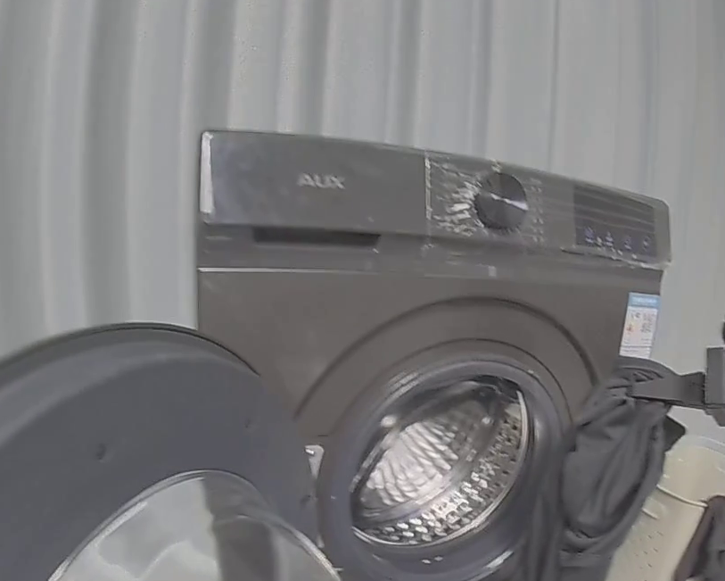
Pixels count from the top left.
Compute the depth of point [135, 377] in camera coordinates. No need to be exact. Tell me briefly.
Measured from the camera, point [135, 377] is 0.21 m away.
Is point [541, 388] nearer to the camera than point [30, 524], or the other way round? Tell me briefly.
Out of point [30, 524] and point [541, 388], closest to the camera is point [30, 524].
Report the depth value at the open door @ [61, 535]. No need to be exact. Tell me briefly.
Seen from the camera, the open door @ [61, 535] lies at a depth of 0.16 m.
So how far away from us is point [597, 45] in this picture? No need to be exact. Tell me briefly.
Point [597, 45] sits 1.17 m from the camera.
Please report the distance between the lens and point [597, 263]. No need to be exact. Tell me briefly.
From where the picture was taken, point [597, 263] is about 0.54 m away.
